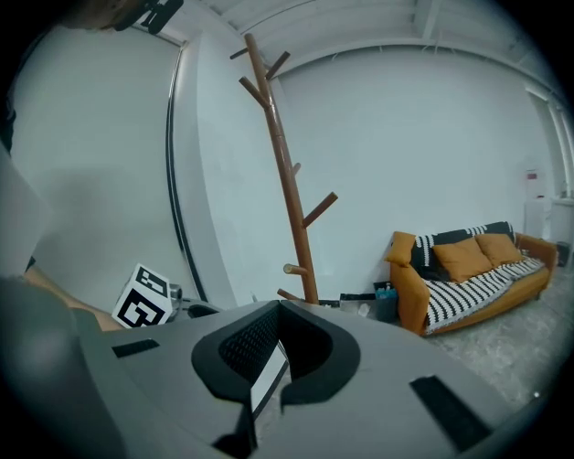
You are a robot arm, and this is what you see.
estimated depth of the surface at (221, 178) - 21.2 inches
less depth (the surface at (323, 299) vs the surface at (400, 274)) - the surface at (400, 274)
distance the surface at (400, 274) to the surface at (328, 253) - 26.5 inches
depth reading for the surface at (263, 264) - 29.8 inches
nearer item, the surface at (328, 253) vs the surface at (175, 232) - the surface at (175, 232)
the surface at (158, 255) depth estimate - 18.3 inches
Euclidean distance the surface at (323, 299) to the surface at (175, 232) - 59.8 inches
